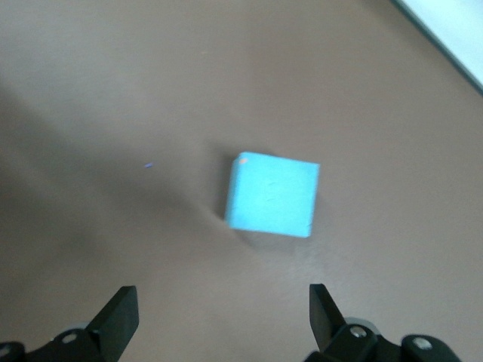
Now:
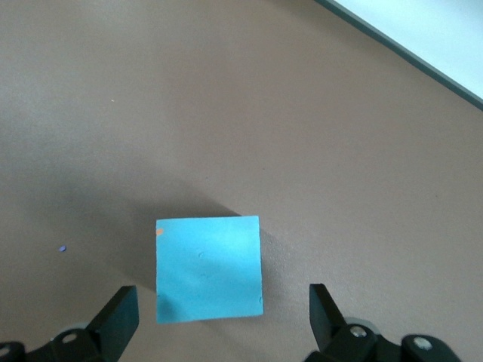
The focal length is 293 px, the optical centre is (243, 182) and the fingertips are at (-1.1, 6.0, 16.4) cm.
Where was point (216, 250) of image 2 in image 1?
[283, 183]
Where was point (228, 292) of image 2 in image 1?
[285, 216]
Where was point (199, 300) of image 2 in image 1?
[263, 217]
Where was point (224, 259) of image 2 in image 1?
[287, 191]
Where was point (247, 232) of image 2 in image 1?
[308, 175]
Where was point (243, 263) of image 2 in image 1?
[300, 197]
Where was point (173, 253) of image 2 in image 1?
[251, 179]
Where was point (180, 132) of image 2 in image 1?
[255, 90]
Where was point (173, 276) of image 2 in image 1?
[247, 195]
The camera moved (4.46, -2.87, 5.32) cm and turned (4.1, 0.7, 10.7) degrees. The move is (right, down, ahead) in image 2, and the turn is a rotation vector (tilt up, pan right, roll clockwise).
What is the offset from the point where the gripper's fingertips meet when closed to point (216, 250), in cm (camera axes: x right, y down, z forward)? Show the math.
Same point in image 1: (283, 183)
Lens distortion: small
Corrected for the turn = (283, 183) rotated by (-4.1, -0.7, -10.7) degrees = (281, 197)
Disparity in x = 281 - 216 = 65 px
Pixels from centre = 281 - 243 = 38 px
Depth = (focal length * move right - pixels from centre * move ahead) / disparity = (293 * 4.46 - 38 * 5.32) / 65 = (1306.78 - 202.16) / 65 = 1104.62 / 65 = 17.0 cm
Right of the camera = (x - centre x) * depth / focal length = (216 - 243) * 17.0 / 293 = -1.6 cm
Down from the camera = (y - centre y) * depth / focal length = (250 - 182) * 17.0 / 293 = 3.9 cm
From the fingertips = (right, down, depth) - fingertips = (-1.6, 3.9, 17.0) - (-1.1, 6.0, 16.4) = (-0.5, -2.1, 0.6) cm
Between the fingers? no
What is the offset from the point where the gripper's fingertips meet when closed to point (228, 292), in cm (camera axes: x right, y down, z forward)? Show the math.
Same point in image 1: (285, 216)
Lens distortion: small
Corrected for the turn = (285, 216) rotated by (-4.1, -0.7, -10.7) degrees = (289, 229)
Disparity in y = 229 - 292 = -63 px
Pixels from centre = 229 - 182 = 47 px
Depth = (focal length * move down - pixels from centre * move ahead) / disparity = (293 * (-2.87) - 47 * 5.32) / (-63) = (-840.91 - 250.04) / (-63) = -1090.95 / (-63) = 17.3 cm
Right of the camera = (x - centre x) * depth / focal length = (228 - 243) * 17.3 / 293 = -0.9 cm
Down from the camera = (y - centre y) * depth / focal length = (292 - 182) * 17.3 / 293 = 6.5 cm
From the fingertips = (right, down, depth) - fingertips = (-0.9, 6.5, 17.3) - (-1.1, 6.0, 16.4) = (0.2, 0.5, 0.9) cm
Between the fingers? maybe
